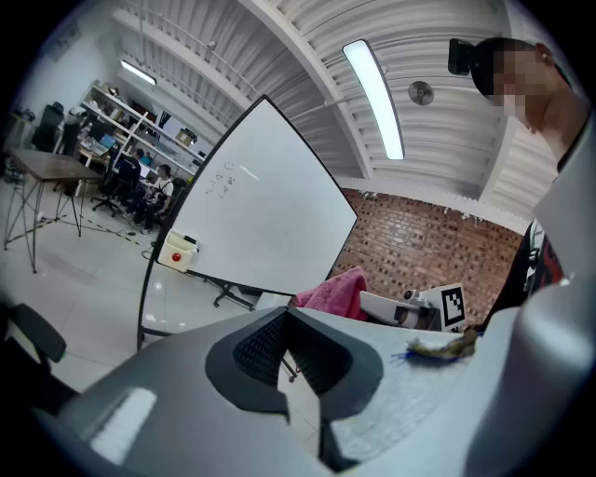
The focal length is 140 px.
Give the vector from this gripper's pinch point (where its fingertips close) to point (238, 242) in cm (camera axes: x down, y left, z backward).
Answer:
(-3.1, 32.1, -55.7)

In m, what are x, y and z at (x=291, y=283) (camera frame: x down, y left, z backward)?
(0.333, 0.079, -1.001)

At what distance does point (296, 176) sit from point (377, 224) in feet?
4.76

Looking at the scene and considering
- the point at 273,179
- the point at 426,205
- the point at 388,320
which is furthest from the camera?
the point at 426,205

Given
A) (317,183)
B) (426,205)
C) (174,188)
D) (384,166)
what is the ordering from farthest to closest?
(174,188), (384,166), (426,205), (317,183)

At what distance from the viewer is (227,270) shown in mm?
683

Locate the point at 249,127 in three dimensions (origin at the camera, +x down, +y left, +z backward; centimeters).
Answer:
(-49.2, 23.3, -51.0)

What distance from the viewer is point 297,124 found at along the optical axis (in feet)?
6.50

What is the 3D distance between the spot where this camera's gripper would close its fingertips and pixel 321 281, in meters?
1.20

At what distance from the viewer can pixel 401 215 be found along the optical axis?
5.232 feet

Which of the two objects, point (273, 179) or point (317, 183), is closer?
point (273, 179)

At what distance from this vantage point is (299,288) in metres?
1.07

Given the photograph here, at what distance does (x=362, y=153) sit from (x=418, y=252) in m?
1.51

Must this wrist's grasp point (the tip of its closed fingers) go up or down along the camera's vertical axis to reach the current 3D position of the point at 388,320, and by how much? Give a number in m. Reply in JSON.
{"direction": "down", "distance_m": 0.053}

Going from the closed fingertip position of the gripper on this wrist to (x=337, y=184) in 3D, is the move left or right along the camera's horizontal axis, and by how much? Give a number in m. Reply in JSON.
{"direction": "right", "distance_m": 0.256}

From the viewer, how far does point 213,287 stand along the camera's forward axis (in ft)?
5.40

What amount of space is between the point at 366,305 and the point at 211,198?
640 millimetres

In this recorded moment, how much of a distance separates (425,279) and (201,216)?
1945 millimetres

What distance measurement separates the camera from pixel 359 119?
1.40 meters

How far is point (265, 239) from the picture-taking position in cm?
76.2

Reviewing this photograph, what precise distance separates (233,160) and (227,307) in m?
1.72

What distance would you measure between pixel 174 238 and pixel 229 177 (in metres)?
0.34

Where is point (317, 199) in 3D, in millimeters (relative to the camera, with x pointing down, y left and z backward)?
(-253, -100, -911)

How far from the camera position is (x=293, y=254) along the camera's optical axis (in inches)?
36.63

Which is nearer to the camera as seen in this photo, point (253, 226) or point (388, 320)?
point (388, 320)

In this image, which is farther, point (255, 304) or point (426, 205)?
point (255, 304)

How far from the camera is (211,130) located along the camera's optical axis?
279.4cm
